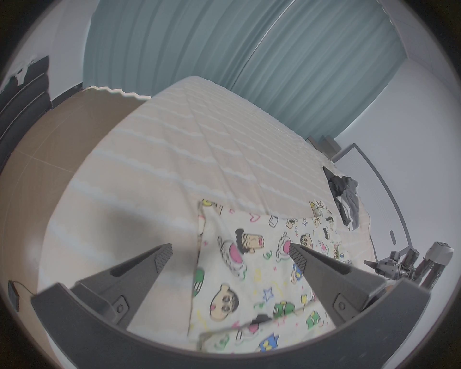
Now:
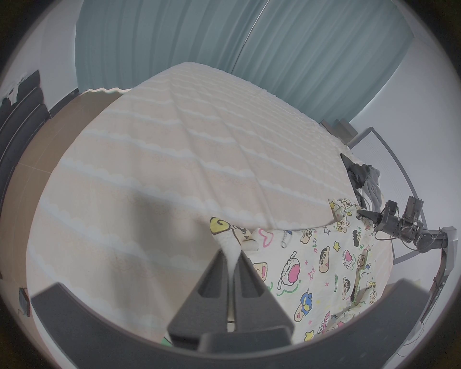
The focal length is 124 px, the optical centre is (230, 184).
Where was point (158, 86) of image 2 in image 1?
[176, 99]
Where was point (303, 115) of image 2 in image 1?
[292, 132]
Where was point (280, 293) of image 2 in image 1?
[279, 260]
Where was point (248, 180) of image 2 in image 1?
[252, 182]
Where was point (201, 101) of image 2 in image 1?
[213, 118]
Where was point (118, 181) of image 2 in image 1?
[162, 174]
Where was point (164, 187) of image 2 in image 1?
[198, 182]
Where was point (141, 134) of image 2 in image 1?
[174, 141]
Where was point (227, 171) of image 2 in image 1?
[238, 175]
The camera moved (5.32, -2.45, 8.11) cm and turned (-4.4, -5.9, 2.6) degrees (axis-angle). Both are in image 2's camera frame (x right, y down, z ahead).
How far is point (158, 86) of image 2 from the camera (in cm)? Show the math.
Match in image 1: (176, 99)
Lens distortion: too large to triangulate
Depth ≈ 29.7 cm
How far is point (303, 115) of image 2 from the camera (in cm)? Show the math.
Match in image 1: (292, 132)
Lens distortion: too large to triangulate
Depth ≈ 84.7 cm
